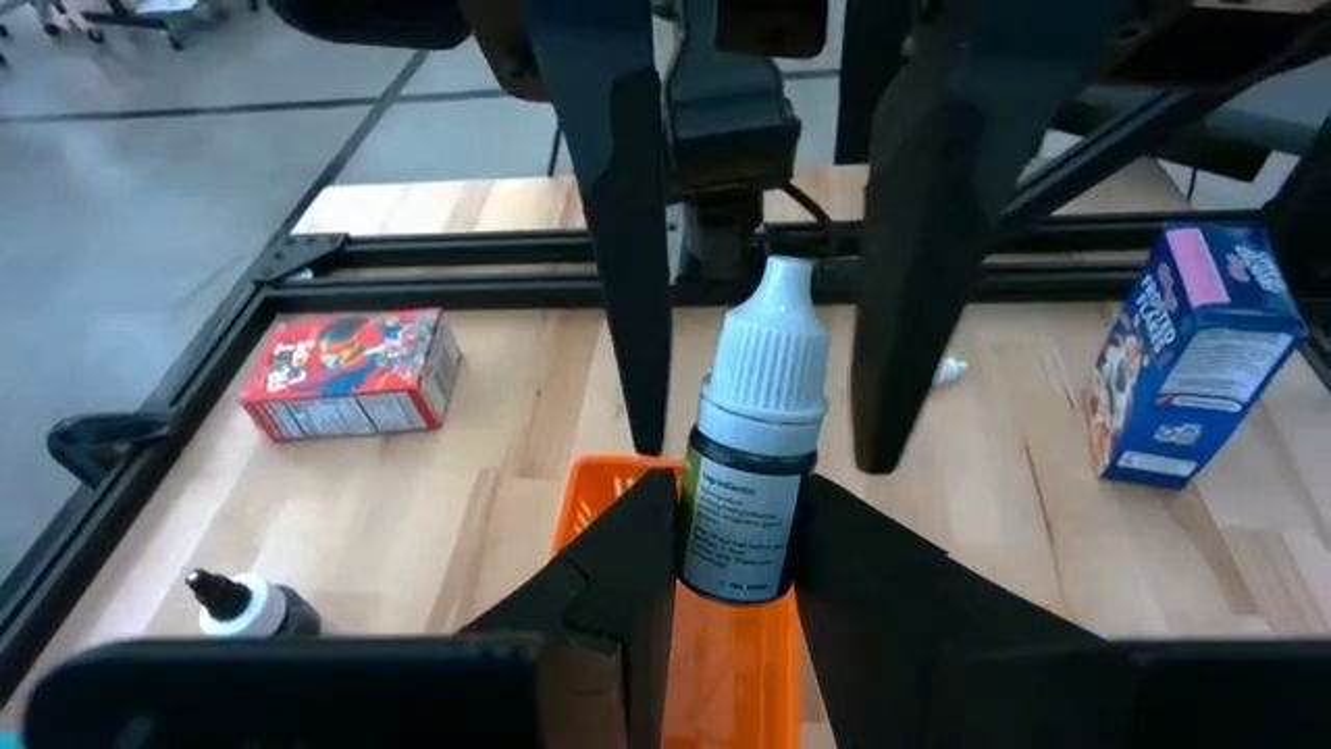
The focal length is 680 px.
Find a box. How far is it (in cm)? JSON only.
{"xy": [1209, 329], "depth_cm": 28.5}
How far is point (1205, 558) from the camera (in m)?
0.34
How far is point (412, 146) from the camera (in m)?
2.50
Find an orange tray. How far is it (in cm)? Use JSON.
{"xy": [737, 675], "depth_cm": 32.0}
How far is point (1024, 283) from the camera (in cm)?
45.8
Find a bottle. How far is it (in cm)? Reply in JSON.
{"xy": [751, 458], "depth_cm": 8.9}
